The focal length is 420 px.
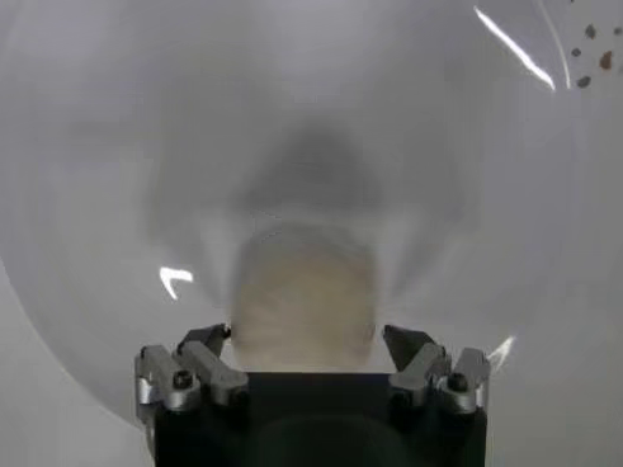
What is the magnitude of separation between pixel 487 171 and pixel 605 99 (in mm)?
92

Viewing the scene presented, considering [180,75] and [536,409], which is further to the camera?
[536,409]

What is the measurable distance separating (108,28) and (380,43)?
0.482 ft

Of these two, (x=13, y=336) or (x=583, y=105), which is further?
(x=583, y=105)

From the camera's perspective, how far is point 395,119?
246 mm

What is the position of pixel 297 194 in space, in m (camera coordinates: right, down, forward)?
(-0.009, -0.023, 0.244)

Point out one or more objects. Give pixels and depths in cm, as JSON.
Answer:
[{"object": "plate", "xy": [66, 190], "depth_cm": 21.9}]

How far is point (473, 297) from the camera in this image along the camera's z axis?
0.865 ft

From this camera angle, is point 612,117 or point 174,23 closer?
point 174,23

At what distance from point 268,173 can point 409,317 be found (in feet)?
0.408

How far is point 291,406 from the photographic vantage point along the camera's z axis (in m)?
0.145

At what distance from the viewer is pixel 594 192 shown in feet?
0.905

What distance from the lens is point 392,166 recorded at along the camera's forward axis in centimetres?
25.0

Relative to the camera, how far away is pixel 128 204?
9.06 inches

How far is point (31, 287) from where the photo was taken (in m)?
0.221

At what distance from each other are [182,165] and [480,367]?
17.9cm

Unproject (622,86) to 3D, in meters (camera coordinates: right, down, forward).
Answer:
(0.193, -0.091, 0.270)

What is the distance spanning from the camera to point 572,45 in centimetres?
26.2
